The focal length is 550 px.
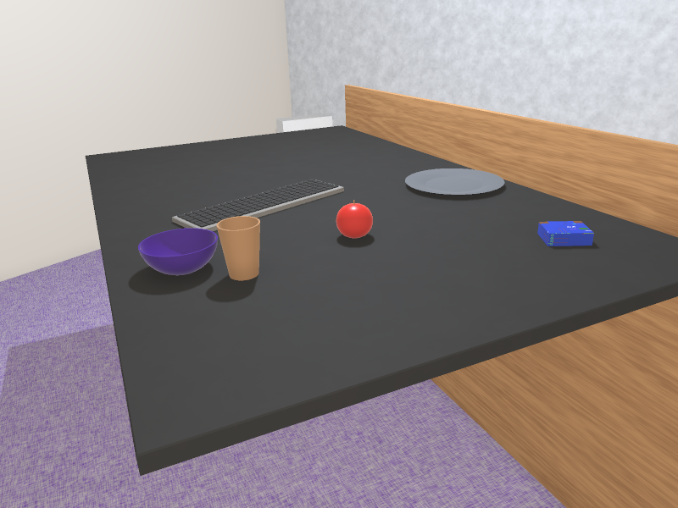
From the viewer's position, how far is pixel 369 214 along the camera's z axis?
3.688 feet

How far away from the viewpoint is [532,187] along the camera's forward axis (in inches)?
57.48

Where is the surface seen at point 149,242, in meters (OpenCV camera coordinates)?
(-0.361, -0.022, 1.040)

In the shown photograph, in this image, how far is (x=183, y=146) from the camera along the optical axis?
2.111 meters

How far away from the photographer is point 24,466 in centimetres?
182.0

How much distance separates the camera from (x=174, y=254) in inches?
42.03

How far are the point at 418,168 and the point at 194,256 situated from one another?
0.894 metres

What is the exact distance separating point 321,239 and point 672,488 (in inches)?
38.77

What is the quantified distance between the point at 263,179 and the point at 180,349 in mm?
904

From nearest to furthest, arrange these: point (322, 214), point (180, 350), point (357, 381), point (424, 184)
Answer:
point (357, 381)
point (180, 350)
point (322, 214)
point (424, 184)

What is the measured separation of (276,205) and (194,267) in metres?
0.388

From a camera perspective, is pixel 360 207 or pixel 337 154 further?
pixel 337 154

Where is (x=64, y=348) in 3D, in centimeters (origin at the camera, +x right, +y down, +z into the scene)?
(-125.2, 43.1, 249.0)

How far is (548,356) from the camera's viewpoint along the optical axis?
1.532 meters

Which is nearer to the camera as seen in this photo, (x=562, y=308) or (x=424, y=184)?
(x=562, y=308)

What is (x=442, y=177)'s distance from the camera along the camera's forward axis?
1.547 metres

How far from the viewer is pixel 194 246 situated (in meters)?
1.077
